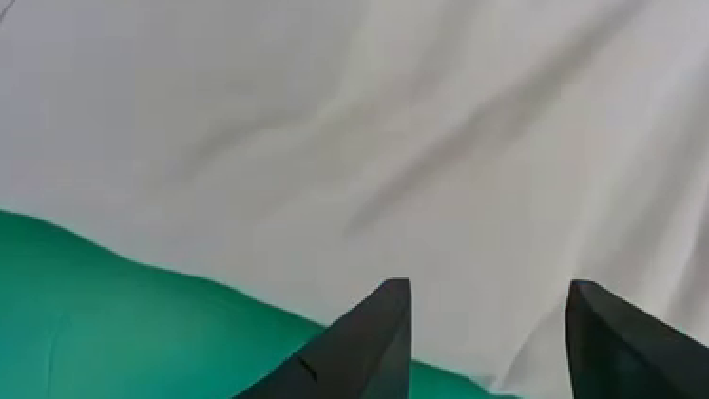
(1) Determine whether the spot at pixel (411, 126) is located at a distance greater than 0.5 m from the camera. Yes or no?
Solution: No.
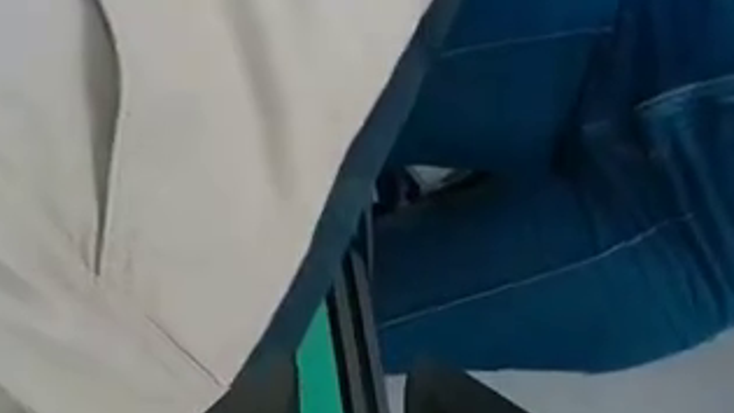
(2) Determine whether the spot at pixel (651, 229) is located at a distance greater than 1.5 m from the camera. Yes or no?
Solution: No.
